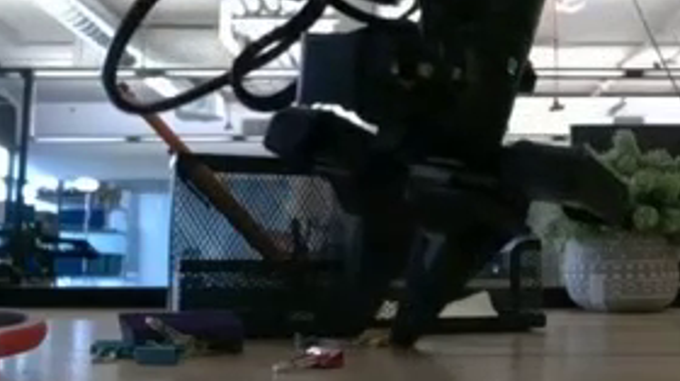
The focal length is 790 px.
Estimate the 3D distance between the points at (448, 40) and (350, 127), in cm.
11.6
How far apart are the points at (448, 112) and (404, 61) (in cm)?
4.6
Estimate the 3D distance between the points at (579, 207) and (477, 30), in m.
0.10
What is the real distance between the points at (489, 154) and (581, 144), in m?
0.06
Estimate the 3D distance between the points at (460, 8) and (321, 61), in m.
0.08
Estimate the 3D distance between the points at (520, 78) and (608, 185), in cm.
8.8
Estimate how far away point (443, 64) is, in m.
0.31
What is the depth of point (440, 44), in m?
0.30
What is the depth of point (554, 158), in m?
0.30
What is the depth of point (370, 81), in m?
0.31
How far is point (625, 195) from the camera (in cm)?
32.8
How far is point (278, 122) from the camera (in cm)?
40.6
